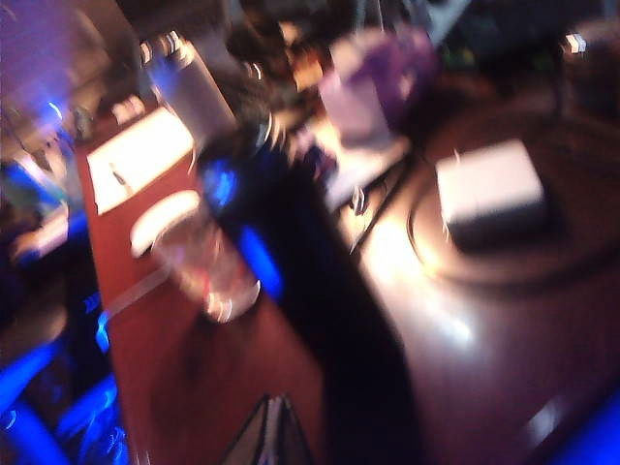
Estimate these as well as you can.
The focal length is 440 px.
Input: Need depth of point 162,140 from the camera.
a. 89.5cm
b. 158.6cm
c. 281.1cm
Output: a
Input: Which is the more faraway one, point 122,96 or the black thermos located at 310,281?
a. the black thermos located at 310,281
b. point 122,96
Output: b
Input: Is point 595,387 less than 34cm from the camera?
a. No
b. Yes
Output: b
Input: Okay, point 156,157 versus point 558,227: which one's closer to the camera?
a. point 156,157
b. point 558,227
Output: b
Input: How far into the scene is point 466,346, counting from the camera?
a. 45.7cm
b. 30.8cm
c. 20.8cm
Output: b
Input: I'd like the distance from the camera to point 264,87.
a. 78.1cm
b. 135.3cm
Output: a
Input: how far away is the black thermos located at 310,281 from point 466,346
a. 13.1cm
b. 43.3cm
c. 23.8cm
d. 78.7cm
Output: a
